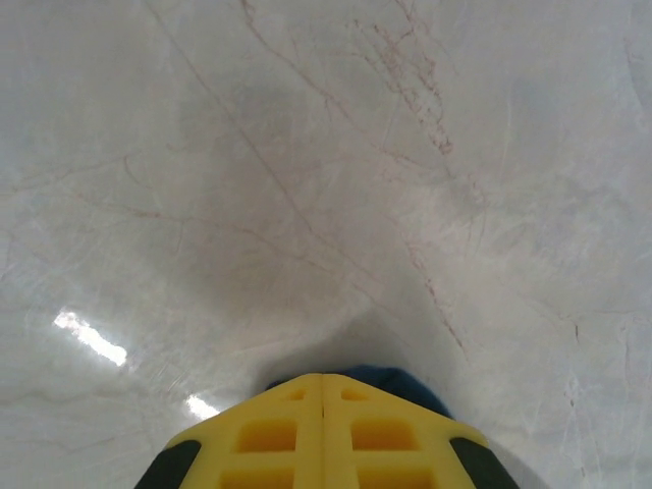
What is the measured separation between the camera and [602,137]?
0.366ft

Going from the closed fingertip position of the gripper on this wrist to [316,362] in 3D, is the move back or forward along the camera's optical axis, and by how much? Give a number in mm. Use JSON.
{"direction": "forward", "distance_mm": 22}

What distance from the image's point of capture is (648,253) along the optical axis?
0.409 ft

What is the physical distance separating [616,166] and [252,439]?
0.122 metres

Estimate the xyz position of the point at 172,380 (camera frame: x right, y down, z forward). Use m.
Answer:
(-0.040, 0.037, 0.108)

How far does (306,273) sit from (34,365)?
0.073 metres

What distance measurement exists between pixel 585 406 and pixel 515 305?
0.052 metres

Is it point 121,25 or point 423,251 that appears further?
point 423,251

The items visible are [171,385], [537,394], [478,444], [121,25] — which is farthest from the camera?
[537,394]

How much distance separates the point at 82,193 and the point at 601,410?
0.176 meters

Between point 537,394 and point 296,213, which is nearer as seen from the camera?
point 296,213

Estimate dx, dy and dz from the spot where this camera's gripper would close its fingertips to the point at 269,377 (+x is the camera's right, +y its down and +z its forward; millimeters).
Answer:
(-15, 2, 20)

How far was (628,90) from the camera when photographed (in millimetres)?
109

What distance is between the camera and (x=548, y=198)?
0.373 ft

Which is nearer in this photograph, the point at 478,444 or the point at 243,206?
the point at 478,444

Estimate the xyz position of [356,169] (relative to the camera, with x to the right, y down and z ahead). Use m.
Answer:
(0.009, -0.019, 0.102)

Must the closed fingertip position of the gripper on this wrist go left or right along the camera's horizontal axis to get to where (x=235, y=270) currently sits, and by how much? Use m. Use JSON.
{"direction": "left", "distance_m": 0.023}

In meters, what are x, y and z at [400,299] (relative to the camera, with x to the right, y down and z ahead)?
(0.023, 0.015, 0.114)

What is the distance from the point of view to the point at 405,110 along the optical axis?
10.0 centimetres

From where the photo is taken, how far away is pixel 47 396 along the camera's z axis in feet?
0.340

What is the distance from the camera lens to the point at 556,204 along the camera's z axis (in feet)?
0.376

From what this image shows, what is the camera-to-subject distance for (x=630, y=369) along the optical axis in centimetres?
13.6

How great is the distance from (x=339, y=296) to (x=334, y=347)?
16mm

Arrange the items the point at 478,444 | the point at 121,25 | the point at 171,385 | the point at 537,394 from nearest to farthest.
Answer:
the point at 478,444, the point at 121,25, the point at 171,385, the point at 537,394

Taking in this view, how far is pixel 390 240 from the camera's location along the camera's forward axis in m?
0.109

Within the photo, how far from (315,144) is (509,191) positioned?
5.6 centimetres

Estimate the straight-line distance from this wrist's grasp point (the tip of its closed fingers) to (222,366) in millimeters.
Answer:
33
